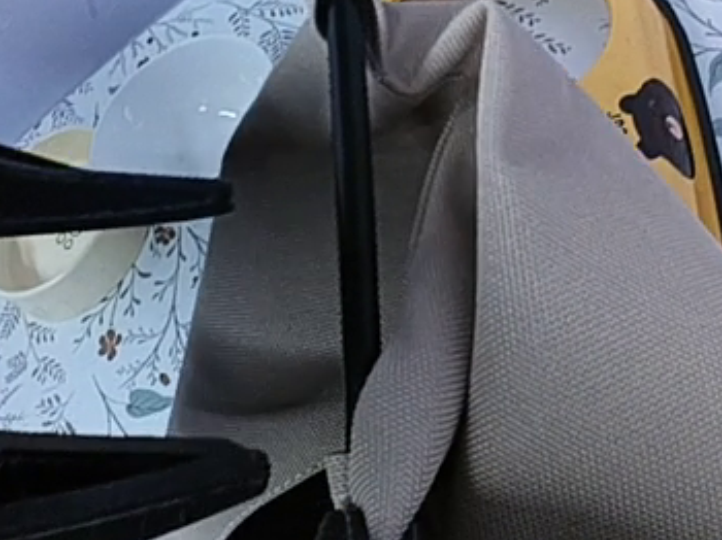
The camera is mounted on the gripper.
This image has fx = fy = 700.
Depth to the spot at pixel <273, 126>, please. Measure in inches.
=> 5.4
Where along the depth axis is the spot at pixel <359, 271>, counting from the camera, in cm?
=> 10.3
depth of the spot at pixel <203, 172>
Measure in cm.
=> 41.3
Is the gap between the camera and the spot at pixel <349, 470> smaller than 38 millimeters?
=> no
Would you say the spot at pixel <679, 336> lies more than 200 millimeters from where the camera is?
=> no
